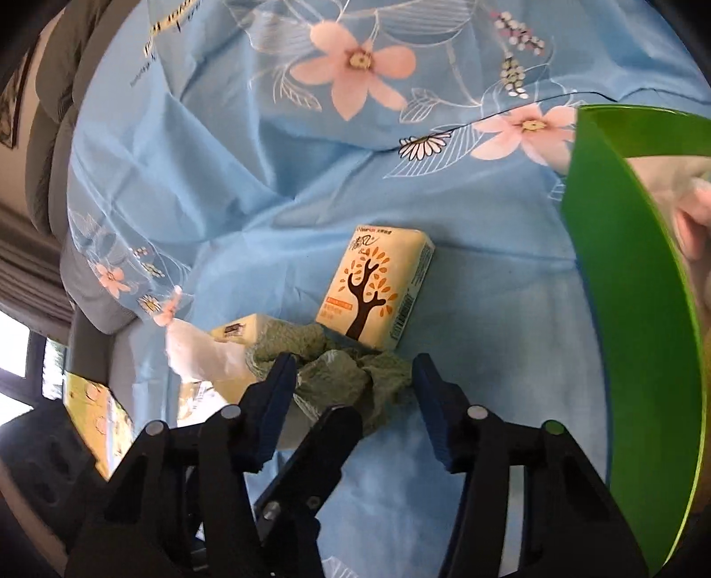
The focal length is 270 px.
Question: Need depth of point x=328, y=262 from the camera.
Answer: 21.1 cm

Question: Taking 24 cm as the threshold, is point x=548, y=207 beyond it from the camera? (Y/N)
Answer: N

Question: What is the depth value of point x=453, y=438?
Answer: 7.0 cm

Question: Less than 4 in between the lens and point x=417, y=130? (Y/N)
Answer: N

